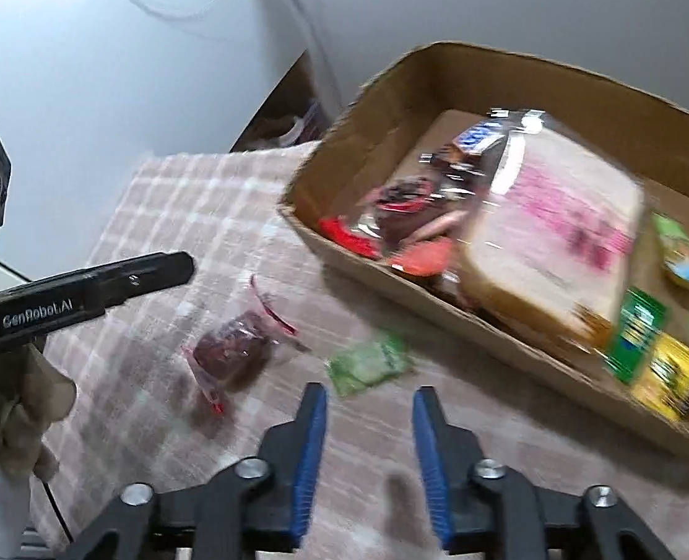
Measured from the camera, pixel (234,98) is 560 millimeters away.
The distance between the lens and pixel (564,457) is 148 millimeters.
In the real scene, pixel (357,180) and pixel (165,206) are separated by 218 millimeters, point to point.
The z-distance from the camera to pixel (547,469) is 149 millimeters.
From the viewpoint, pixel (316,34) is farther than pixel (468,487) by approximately 560 millimeters.
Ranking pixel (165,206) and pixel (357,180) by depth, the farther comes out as pixel (165,206).
